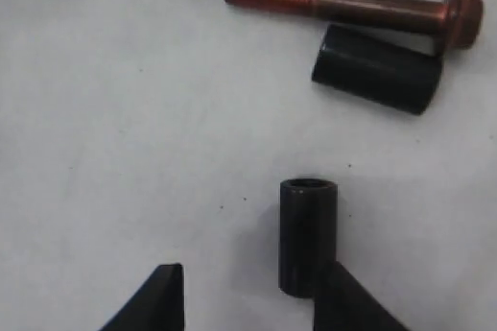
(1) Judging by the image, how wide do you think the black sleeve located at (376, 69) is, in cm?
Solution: 1.6
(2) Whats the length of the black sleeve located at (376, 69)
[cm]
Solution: 3.4
